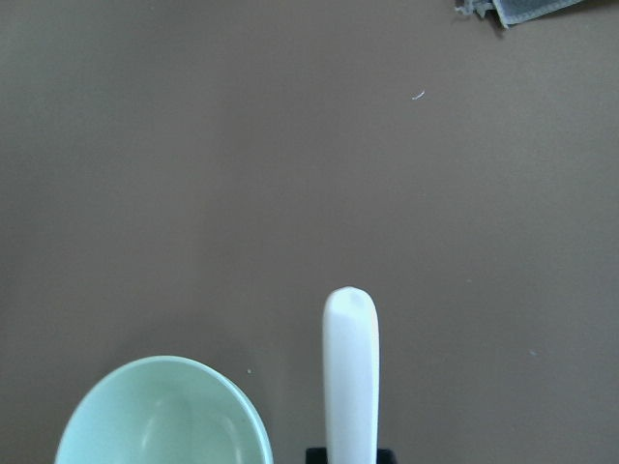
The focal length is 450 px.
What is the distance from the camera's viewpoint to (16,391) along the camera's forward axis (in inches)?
13.48

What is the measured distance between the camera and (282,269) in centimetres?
32.5

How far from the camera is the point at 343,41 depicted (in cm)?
36.9

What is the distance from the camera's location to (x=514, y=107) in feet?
1.056

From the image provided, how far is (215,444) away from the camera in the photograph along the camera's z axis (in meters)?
0.288

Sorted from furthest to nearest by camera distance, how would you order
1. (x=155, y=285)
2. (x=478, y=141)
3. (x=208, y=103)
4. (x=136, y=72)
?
(x=136, y=72) → (x=208, y=103) → (x=155, y=285) → (x=478, y=141)

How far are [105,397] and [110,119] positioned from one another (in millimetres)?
242

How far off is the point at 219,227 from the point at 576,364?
257 millimetres

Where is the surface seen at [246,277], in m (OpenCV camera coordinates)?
(-0.047, 0.035, 0.329)

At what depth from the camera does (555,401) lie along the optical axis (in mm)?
266

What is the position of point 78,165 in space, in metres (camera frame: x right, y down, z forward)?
(-0.203, -0.057, 0.390)

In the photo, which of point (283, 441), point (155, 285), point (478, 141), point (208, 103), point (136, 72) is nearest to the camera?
point (283, 441)

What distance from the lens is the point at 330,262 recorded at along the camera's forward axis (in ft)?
1.045

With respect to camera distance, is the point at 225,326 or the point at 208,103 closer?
the point at 225,326

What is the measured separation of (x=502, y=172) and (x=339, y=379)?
230mm

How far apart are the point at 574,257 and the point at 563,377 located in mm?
75

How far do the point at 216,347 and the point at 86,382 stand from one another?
10.5 centimetres

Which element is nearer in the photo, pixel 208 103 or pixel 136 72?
pixel 208 103

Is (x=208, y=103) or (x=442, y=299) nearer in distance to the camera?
(x=442, y=299)

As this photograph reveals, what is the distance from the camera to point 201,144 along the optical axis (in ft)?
1.213

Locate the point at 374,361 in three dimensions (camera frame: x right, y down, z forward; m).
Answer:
(0.020, 0.041, 0.141)

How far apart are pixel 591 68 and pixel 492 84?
67mm

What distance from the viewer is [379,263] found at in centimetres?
31.1
